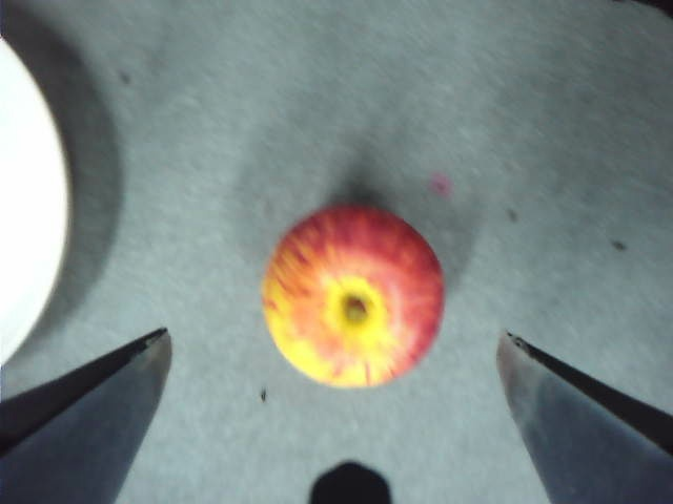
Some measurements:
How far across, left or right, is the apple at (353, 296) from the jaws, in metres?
right 0.003 m
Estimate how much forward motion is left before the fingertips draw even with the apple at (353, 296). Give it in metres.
0.038 m
